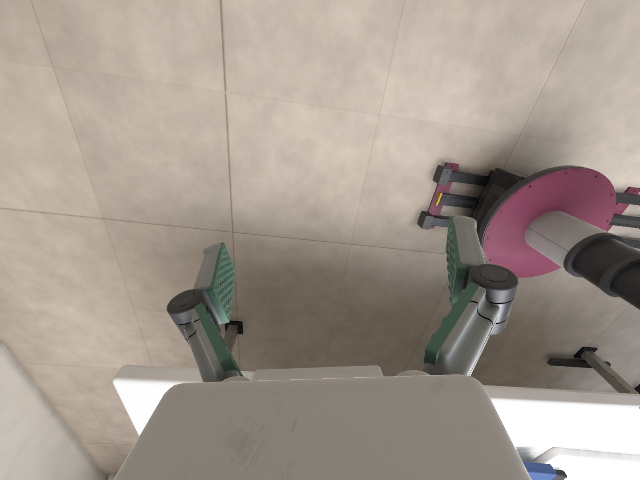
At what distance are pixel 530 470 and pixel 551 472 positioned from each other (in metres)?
0.066

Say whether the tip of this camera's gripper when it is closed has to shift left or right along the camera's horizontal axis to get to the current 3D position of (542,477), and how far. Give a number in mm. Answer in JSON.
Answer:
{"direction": "right", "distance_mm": 709}

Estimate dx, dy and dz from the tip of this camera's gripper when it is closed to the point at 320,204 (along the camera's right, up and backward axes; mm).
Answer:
(-6, 171, -1000)

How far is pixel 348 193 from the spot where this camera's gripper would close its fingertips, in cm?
100.8

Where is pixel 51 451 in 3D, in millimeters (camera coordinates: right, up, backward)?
(-2191, -1726, -2007)

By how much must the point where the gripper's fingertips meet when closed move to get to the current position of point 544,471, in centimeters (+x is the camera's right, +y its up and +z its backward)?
(71.0, -73.6, -62.8)

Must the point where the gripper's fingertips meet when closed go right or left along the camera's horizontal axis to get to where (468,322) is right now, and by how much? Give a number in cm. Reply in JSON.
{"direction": "right", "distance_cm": 4.2}

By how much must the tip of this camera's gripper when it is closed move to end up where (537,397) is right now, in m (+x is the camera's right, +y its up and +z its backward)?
(0.630, -0.458, -0.563)

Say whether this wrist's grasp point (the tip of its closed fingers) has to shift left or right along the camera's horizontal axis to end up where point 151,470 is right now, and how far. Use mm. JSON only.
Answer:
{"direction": "left", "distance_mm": 40}

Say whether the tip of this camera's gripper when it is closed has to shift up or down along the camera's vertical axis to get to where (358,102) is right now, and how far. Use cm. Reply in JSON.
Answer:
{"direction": "up", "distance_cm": 53.7}

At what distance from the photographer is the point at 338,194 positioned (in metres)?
1.136

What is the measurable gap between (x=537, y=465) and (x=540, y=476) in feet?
0.094

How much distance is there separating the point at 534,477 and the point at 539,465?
1.60 inches

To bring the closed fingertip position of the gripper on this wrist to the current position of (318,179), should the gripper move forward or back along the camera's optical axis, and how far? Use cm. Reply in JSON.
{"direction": "forward", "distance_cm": 94.1}

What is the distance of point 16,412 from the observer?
5.619 feet

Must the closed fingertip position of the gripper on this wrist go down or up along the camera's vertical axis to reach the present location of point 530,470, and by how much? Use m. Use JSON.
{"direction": "down", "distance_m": 0.733}

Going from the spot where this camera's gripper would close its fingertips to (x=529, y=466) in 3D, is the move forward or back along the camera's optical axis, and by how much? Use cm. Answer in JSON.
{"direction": "forward", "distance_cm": 63.7}

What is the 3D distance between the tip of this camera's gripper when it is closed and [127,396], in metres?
0.821

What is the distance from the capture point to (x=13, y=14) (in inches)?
31.84

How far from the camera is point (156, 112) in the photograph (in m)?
0.957
